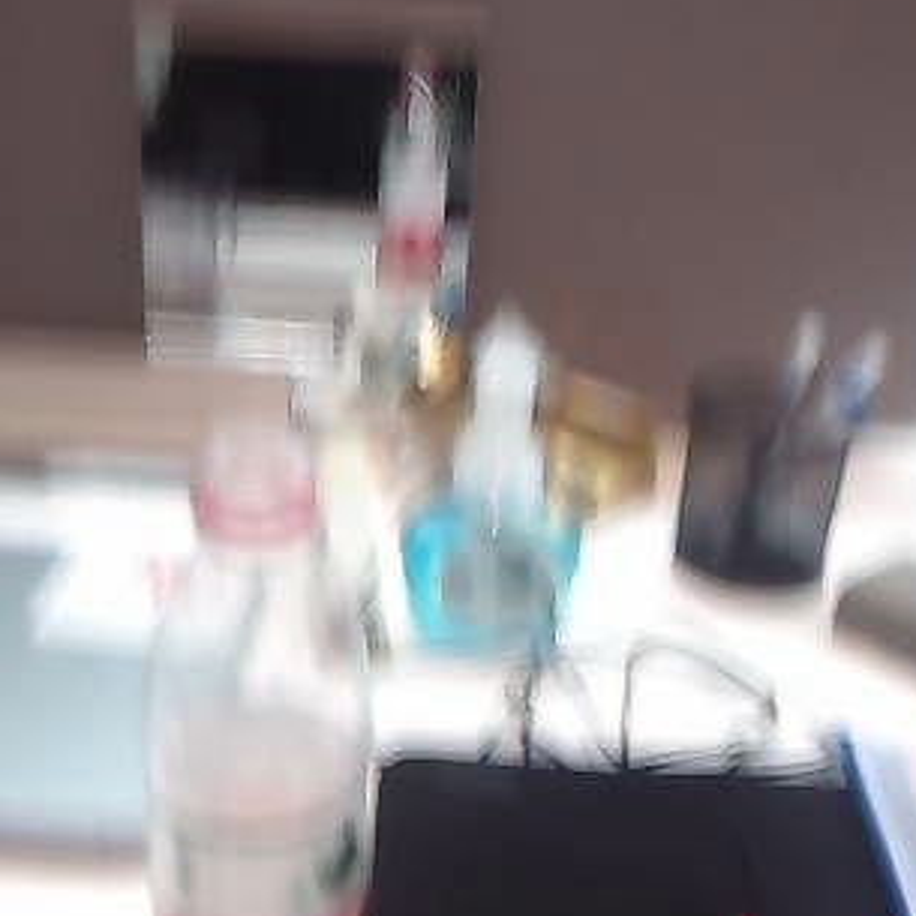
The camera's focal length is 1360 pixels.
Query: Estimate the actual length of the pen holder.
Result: 11.4 cm
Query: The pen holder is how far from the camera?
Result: 70.2 cm
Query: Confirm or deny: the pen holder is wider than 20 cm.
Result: no
